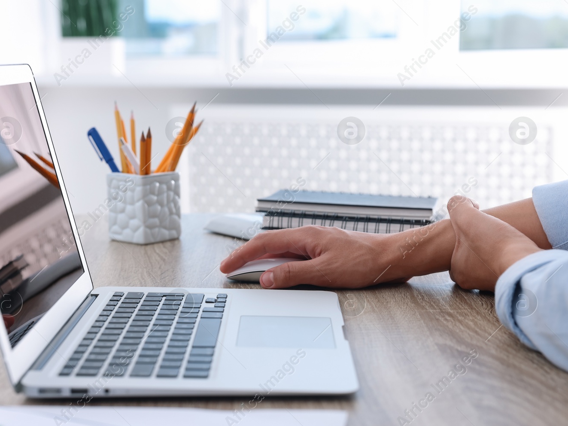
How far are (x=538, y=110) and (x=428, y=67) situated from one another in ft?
1.34

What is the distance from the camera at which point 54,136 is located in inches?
93.8

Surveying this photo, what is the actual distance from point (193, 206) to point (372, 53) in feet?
2.85

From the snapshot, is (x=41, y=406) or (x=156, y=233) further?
(x=156, y=233)

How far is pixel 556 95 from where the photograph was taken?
1.91m

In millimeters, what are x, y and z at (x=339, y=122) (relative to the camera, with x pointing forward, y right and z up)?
(2050, 192, 312)

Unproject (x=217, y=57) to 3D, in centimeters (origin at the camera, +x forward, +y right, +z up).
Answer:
(232, -26, 61)

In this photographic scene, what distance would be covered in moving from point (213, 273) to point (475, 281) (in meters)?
0.35

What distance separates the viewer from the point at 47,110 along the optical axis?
7.70 ft

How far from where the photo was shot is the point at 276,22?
7.33 ft

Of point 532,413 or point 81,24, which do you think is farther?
point 81,24

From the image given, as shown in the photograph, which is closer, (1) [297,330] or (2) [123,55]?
(1) [297,330]

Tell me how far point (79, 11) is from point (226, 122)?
76 centimetres

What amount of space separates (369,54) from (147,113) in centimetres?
87

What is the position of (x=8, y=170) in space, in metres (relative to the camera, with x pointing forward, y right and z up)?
(0.53, -0.25, 0.04)

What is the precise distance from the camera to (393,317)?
25.7 inches

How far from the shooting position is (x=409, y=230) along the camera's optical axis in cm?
84

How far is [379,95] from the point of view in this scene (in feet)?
6.76

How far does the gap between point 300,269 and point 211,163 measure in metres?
1.47

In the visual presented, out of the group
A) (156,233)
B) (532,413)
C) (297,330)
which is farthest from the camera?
(156,233)

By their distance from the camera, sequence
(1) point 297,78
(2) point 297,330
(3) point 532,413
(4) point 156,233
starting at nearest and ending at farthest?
(3) point 532,413
(2) point 297,330
(4) point 156,233
(1) point 297,78

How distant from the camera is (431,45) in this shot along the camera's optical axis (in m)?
2.11

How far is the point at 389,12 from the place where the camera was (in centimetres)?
214
